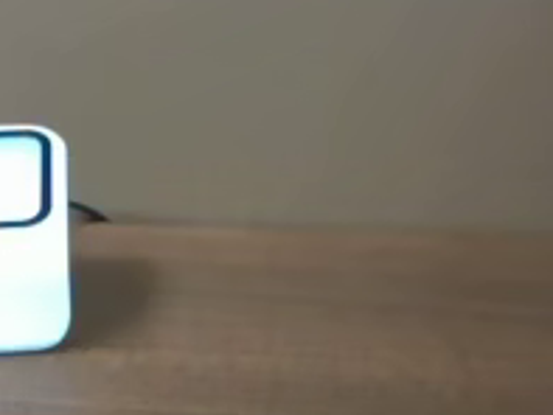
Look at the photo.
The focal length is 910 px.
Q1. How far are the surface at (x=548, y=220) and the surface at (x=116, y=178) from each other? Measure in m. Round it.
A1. 0.29 meters.

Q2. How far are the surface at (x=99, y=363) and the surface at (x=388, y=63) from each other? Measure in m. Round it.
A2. 0.27 meters.

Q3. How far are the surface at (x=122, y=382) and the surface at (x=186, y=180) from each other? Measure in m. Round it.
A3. 0.21 meters.

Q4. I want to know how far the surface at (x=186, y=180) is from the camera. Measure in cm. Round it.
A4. 62 centimeters.

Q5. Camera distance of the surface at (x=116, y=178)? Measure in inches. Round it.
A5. 24 inches.

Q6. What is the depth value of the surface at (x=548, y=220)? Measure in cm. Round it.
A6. 64 centimeters.

